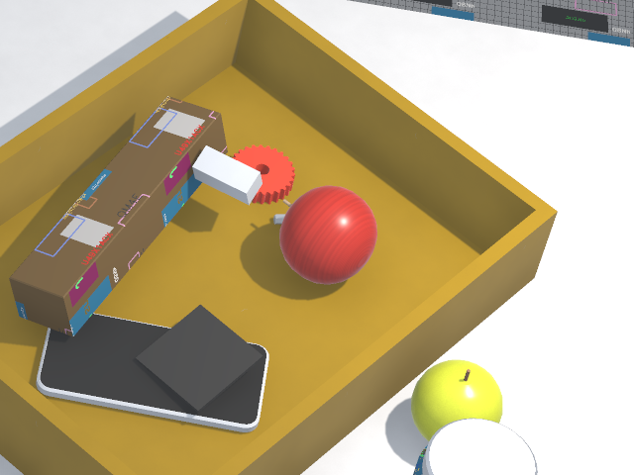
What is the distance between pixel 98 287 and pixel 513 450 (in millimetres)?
324

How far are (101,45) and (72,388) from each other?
0.34 metres

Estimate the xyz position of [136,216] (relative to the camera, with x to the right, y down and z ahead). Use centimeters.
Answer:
(-12.5, -1.5, 190.6)

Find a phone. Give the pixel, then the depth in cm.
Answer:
(129, 385), 186.9 cm

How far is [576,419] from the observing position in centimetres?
192.7

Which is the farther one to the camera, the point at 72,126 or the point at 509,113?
the point at 509,113

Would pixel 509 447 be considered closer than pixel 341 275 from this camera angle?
Yes

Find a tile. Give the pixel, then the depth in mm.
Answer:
[199, 358], 1880 mm

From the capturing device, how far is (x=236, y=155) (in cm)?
201.8

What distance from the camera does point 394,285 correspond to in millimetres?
1976

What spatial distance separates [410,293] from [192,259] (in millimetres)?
158

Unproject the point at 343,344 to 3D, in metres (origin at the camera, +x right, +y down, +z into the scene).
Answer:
(0.018, 0.076, 1.933)

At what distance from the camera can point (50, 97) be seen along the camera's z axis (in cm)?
204.5

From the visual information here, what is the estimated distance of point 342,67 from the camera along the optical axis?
6.601ft

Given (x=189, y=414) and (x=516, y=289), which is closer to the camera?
(x=189, y=414)

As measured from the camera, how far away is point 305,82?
6.727 ft

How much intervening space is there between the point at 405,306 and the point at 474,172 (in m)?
0.11

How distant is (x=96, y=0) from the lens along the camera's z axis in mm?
2119

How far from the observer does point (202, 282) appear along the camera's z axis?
1.95 m
